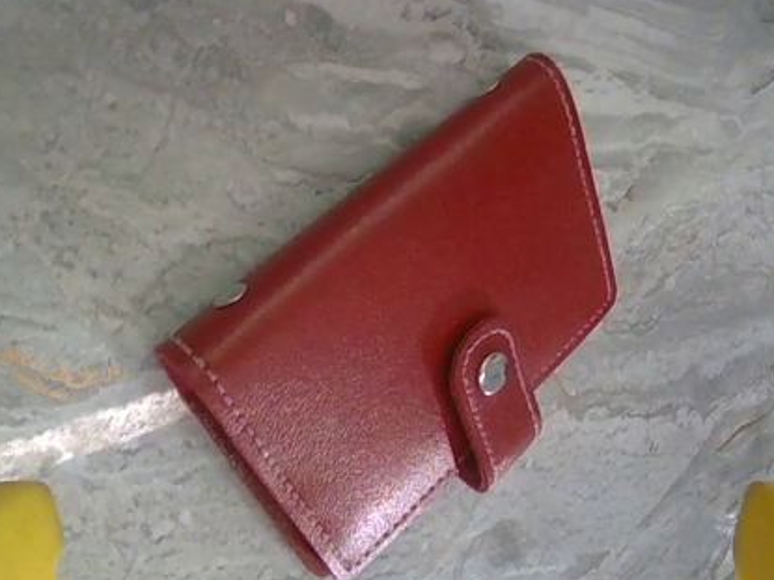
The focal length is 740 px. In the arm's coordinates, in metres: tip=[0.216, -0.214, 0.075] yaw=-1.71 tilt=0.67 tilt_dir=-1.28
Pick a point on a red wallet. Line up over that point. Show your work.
Red wallet: pixel (370, 368)
Spot straight below the gripper: (236, 399)
Error right in the picture ~ 0.028 m
Error up in the picture ~ 0.000 m
Picture right, in the arm's axes = (cos(yaw), sin(yaw)) = (cos(-1.71), sin(-1.71)) = (-0.139, -0.990)
Picture up, in the arm's axes = (-sin(yaw), cos(yaw)) = (0.990, -0.139)
Move = error right * picture right + error up * picture up = 0.028 * (-0.139, -0.990) + 0.000 * (0.990, -0.139) = (-0.004, -0.028) m
New position = tip + move = (0.216, -0.214) + (-0.004, -0.028) = (0.212, -0.242) m
Length of the move = sqrt((-0.004)**2 + (-0.028)**2) = 0.028 m
Lined up to begin with (within 0.02 m)? 0.028 >= 0.02, so no
